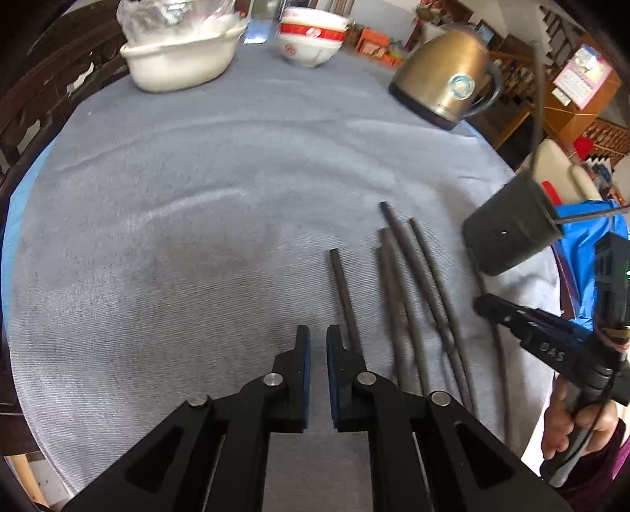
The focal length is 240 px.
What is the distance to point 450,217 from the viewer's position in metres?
0.23

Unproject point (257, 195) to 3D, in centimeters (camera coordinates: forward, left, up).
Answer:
(17.6, 4.3, 5.7)

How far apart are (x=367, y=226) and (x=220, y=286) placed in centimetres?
12.2

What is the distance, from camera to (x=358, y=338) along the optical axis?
14.9cm

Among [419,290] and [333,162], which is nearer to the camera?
[419,290]

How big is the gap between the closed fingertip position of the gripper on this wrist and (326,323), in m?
0.02

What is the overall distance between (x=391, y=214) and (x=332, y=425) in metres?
0.17

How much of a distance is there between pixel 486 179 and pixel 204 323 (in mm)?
451

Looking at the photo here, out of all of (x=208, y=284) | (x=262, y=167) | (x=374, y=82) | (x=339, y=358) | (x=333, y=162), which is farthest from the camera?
(x=374, y=82)

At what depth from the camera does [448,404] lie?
6.1 cm

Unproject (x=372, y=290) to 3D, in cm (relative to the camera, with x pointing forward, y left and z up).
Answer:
(16.8, -4.1, -1.4)

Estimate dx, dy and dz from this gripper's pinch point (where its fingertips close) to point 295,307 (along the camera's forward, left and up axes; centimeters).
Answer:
(1.8, 1.1, 1.2)

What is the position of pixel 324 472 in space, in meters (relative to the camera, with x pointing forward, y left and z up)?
(0.107, -0.006, -0.121)

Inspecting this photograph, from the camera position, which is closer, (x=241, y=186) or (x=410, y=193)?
(x=241, y=186)

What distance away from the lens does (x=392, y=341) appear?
156mm

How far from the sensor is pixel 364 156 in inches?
9.05

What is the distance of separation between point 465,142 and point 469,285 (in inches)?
13.45

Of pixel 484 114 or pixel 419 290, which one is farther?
pixel 484 114

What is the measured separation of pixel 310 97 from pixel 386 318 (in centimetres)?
28.8

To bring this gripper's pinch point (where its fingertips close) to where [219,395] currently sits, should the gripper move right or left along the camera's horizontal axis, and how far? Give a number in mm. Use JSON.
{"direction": "left", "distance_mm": 53}

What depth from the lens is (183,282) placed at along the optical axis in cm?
13.6

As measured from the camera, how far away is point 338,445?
118 mm

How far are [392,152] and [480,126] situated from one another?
2.74 m

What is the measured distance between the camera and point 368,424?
66 millimetres

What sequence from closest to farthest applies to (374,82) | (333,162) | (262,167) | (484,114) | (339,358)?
1. (339,358)
2. (262,167)
3. (333,162)
4. (374,82)
5. (484,114)

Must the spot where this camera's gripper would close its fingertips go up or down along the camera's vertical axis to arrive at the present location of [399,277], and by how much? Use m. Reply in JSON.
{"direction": "up", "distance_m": 0.030}

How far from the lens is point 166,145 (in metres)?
0.17
